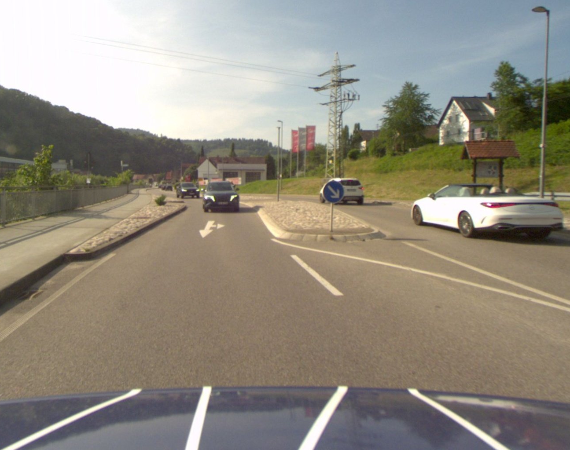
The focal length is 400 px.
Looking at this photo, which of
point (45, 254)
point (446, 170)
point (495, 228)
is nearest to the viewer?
point (45, 254)

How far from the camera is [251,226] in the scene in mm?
14311

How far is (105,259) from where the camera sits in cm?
829

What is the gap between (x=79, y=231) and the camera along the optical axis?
11.4m

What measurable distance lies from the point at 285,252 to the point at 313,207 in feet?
34.8

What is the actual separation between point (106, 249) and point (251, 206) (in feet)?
50.2

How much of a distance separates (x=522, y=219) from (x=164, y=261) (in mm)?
7486

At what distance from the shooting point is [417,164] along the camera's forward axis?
2523 inches

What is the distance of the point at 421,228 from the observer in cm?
1362

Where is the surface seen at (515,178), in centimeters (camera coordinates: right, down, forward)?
(2010, -444, 4102)

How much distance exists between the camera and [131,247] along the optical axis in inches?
395

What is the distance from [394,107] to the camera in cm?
8150

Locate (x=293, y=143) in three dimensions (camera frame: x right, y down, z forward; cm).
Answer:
(60, -1158, 5678)

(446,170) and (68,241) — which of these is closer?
(68,241)

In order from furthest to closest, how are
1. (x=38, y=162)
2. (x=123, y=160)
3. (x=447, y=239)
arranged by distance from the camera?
(x=123, y=160), (x=38, y=162), (x=447, y=239)

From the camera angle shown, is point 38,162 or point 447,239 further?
point 38,162

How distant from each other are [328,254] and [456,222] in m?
4.41

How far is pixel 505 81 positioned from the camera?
56.1m

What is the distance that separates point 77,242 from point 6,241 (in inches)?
68.4

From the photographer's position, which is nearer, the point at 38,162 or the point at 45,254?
the point at 45,254

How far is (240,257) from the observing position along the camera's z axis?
8780 mm

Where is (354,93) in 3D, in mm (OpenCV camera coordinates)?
(6491, -13238, 41211)

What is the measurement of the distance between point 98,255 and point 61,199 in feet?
32.4
